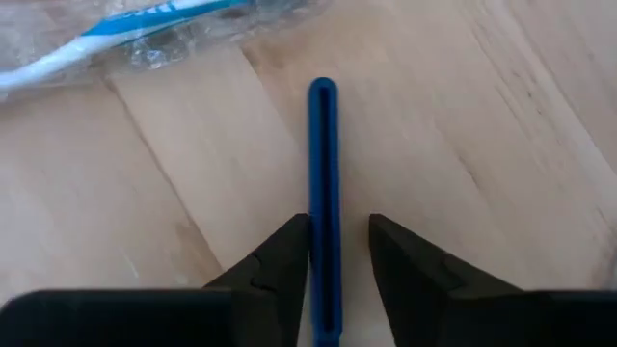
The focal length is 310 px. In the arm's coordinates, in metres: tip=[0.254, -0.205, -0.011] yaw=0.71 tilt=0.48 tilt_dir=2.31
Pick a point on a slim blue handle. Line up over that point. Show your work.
Slim blue handle: pixel (323, 193)
Where the gripper would land: (339, 230)
Gap right in the picture ≈ -0.006 m
Gap up in the picture ≈ 0.013 m
Picture right, in the arm's axes = (cos(yaw), sin(yaw)) = (cos(0.71), sin(0.71)) = (0.758, 0.652)
Picture up, in the arm's axes = (-sin(yaw), cos(yaw)) = (-0.652, 0.758)
Move = gap right · picture right + gap up · picture up = -0.006 · (0.758, 0.652) + 0.013 · (-0.652, 0.758) = (-0.013, 0.006) m
New position = tip + move = (0.254, -0.205) + (-0.013, 0.006) = (0.241, -0.199) m
Distance to move = √((-0.013)² + 0.006²) = 0.014 m
Lined up before moving (within 0.02 m)? 0.014 < 0.02, so yes
